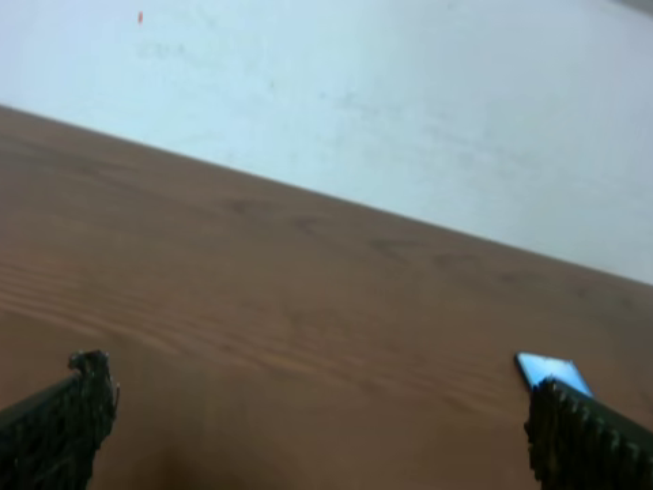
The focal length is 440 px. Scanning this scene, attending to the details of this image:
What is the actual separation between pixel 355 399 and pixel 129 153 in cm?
44.1

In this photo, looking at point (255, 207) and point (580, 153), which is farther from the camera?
point (580, 153)

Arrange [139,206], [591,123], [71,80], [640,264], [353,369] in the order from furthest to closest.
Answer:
1. [640,264]
2. [591,123]
3. [71,80]
4. [139,206]
5. [353,369]

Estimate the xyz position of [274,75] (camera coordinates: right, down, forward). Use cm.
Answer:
(-6.9, -22.2, 57.8)

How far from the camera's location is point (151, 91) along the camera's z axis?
0.58 meters

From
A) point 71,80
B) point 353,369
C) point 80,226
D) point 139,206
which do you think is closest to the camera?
point 353,369

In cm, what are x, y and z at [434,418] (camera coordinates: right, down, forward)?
(9.6, 15.4, 39.1)

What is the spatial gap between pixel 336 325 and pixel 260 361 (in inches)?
3.82

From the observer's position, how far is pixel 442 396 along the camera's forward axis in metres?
0.42

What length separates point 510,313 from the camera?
568 millimetres

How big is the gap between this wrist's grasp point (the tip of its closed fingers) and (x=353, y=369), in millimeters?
323

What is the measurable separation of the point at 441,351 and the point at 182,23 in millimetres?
494

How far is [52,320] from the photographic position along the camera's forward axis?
1.135 feet

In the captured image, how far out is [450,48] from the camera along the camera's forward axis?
0.57m

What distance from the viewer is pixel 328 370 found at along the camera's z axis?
0.40m

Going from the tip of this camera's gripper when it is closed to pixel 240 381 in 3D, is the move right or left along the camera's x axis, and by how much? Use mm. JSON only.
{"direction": "left", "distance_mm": 68}

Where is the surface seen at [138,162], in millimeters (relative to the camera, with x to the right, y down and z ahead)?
(-249, -109, 579)

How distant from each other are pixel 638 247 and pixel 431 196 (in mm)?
376

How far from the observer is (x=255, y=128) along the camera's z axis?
2.018 feet

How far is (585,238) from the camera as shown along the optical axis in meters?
0.73

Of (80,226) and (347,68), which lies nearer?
(80,226)

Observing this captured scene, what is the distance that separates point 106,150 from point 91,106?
0.236 ft

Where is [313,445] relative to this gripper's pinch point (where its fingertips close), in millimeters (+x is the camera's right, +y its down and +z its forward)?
(-8, 118, 238)

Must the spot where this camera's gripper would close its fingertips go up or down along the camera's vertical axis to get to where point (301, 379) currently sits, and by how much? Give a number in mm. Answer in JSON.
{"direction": "down", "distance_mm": 81}

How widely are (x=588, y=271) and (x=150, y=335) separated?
0.71 meters

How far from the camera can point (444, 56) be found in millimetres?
572

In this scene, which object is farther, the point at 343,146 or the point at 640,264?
the point at 640,264
